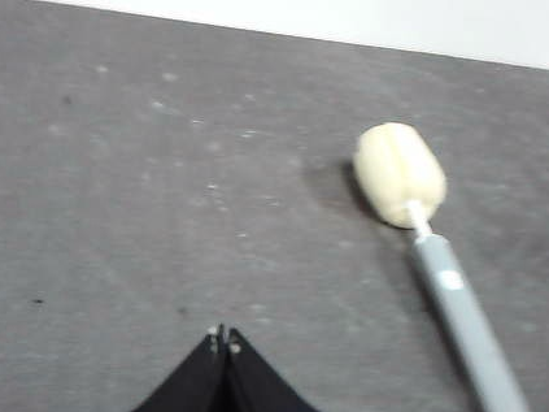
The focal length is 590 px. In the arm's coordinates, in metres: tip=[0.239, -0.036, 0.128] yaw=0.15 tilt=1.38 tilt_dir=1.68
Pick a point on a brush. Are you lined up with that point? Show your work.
Brush: at (448, 289)
Going straight down, the gripper lands: below the image
Offset right in the image ≈ 0.149 m
Offset up in the image ≈ 0.186 m
Image right, in the arm's axes = (cos(yaw), sin(yaw)) = (cos(0.15), sin(0.15)) = (0.989, 0.149)
Image up, in the arm's axes = (-sin(yaw), cos(yaw)) = (-0.149, 0.989)
Move = offset right · image right + offset up · image up = 0.149 · (0.989, 0.149) + 0.186 · (-0.149, 0.989) = (0.120, 0.206) m
New position = tip + move = (0.239, -0.036) + (0.120, 0.206) = (0.359, 0.170) m
Length of the move = √(0.120² + 0.206²) = 0.238 m
Lined up (within 0.02 m)? 0.238 ≥ 0.02, so no
